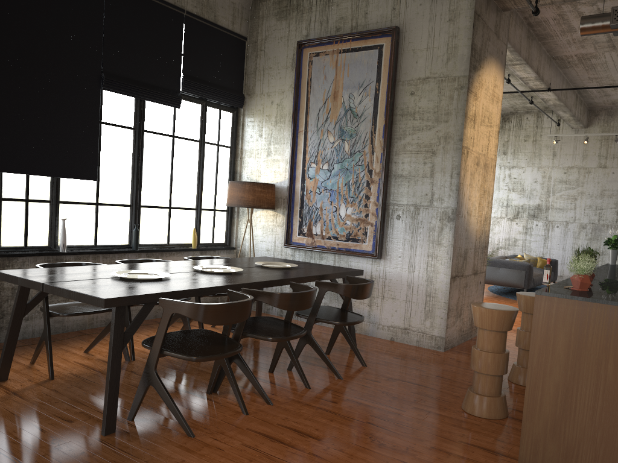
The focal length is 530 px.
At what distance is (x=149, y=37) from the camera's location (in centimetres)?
717

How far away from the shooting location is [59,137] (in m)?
6.29

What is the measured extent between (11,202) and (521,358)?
589 cm

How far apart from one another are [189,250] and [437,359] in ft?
12.8

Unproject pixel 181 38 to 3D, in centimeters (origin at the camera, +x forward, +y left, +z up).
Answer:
(760, 181, 299)

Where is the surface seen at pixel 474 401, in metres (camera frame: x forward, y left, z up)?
(4.76, -1.47, -1.36)

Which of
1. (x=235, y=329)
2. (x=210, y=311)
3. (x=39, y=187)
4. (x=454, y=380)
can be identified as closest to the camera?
(x=210, y=311)

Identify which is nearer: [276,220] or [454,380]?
[454,380]

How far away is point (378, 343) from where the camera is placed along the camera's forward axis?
7100mm

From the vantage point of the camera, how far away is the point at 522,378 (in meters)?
5.71

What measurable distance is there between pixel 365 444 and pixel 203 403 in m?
1.45

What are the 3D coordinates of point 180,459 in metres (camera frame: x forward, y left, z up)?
(3.57, 0.85, -1.41)

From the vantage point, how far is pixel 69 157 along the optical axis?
6412mm

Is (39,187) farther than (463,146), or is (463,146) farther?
(463,146)

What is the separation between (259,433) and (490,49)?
19.4ft

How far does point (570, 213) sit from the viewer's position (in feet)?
53.0

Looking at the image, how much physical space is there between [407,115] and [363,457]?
4763 mm

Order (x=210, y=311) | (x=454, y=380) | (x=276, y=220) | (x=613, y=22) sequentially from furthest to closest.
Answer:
(x=276, y=220)
(x=613, y=22)
(x=454, y=380)
(x=210, y=311)

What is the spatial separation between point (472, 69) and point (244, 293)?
13.9 feet

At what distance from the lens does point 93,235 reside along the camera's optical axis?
687cm

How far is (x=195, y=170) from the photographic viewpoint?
322 inches

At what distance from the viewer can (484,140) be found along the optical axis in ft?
24.2

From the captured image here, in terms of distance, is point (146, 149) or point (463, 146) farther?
point (146, 149)
